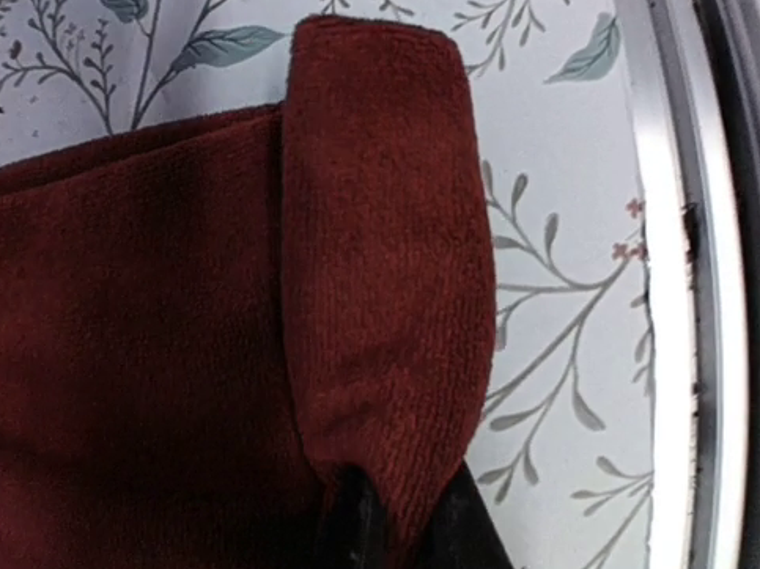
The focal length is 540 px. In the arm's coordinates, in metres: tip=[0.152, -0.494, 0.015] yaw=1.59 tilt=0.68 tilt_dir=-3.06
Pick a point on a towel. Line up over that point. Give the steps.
Towel: pixel (202, 338)
Spot straight below the gripper: (410, 465)
Gap right in the image ≈ -0.044 m
Gap up in the image ≈ 0.027 m
Image right, in the arm's axes = (cos(yaw), sin(yaw)) = (cos(1.59), sin(1.59)) = (-0.019, 1.000)
Image up, in the arm's axes = (-sin(yaw), cos(yaw)) = (-1.000, -0.019)
Move = gap right × image right + gap up × image up = -0.044 × (-0.019, 1.000) + 0.027 × (-1.000, -0.019) = (-0.026, -0.045) m
Target = tip + move = (0.152, -0.494) + (-0.026, -0.045) = (0.126, -0.539) m
Distance to move = √((-0.026)² + (-0.045)²) = 0.052 m
Lined up before the move (within 0.02 m)? 0.052 ≥ 0.02, so no
